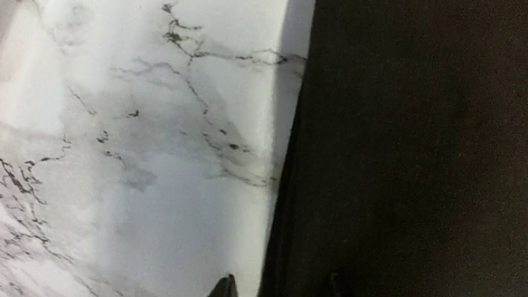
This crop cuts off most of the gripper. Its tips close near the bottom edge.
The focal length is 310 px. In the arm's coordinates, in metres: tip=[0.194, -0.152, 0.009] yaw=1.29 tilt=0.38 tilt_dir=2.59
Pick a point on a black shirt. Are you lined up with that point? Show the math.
Black shirt: at (436, 137)
Where the gripper would land: (281, 290)
Offset right in the image ≈ 0.052 m
Offset up in the image ≈ 0.051 m
Image right, in the arm's axes = (cos(yaw), sin(yaw)) = (cos(1.29), sin(1.29)) = (0.277, 0.961)
Image up, in the arm's axes = (-sin(yaw), cos(yaw)) = (-0.961, 0.277)
Move = offset right * image right + offset up * image up = 0.052 * (0.277, 0.961) + 0.051 * (-0.961, 0.277) = (-0.035, 0.064) m
New position = tip + move = (0.194, -0.152) + (-0.035, 0.064) = (0.159, -0.088) m
Distance to move = sqrt((-0.035)^2 + 0.064^2) = 0.073 m
Lined up (within 0.02 m)? 0.073 >= 0.02, so no
